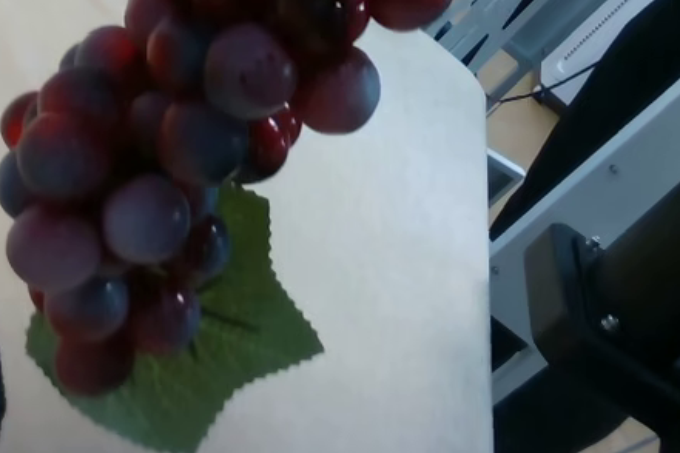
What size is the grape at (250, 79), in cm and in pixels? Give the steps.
True size ≈ 1.7 cm
Opposite edges: (212, 41), (280, 109)
Apparent size = √((280 − 212)² + (109 − 41)²) = 96 px
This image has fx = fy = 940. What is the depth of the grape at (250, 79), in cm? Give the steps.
Depth = focal length × true size ÷ apparent size = 940 × 1.7 ÷ 96 = 16.6 cm
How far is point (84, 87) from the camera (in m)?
0.181
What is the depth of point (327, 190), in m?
0.499
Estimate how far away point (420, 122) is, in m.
0.632
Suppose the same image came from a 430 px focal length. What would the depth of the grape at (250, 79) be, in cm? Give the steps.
Depth = focal length × true size ÷ apparent size = 430 × 1.7 ÷ 96 = 7.6 cm
